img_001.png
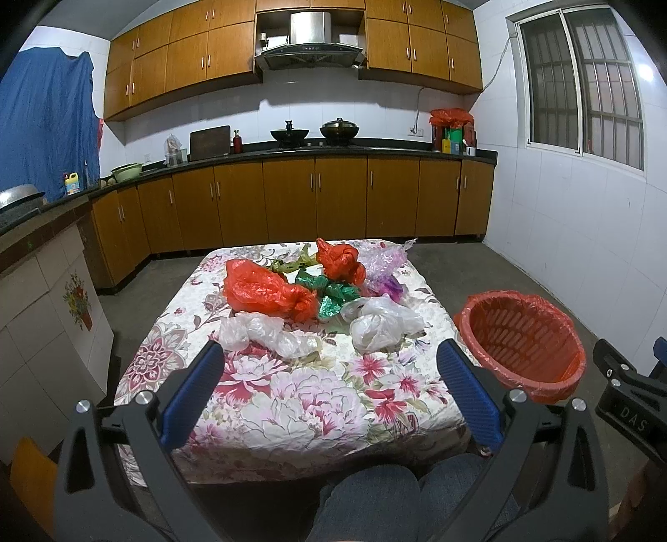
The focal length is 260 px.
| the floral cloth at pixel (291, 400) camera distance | 28.2 centimetres |
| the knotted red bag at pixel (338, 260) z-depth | 39.4 centimetres |
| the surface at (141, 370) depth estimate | 29.6 centimetres |
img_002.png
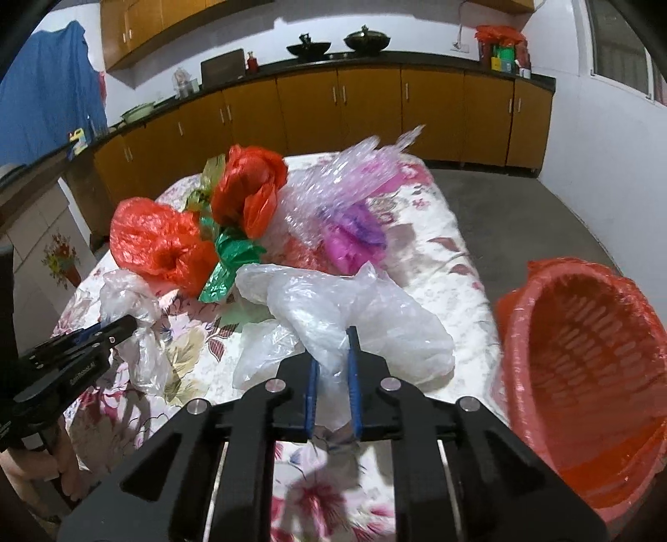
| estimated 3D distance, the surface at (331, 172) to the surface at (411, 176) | 22.9 centimetres |
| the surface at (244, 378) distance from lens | 11.2 centimetres |
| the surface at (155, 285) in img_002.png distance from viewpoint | 21.6 centimetres |
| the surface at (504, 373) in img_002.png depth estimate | 13.5 centimetres |
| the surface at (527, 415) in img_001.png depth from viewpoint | 5.3 centimetres |
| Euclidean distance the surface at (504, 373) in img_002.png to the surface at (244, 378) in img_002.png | 16.1 centimetres |
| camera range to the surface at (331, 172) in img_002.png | 18.2 centimetres |
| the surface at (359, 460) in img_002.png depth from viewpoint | 11.4 centimetres |
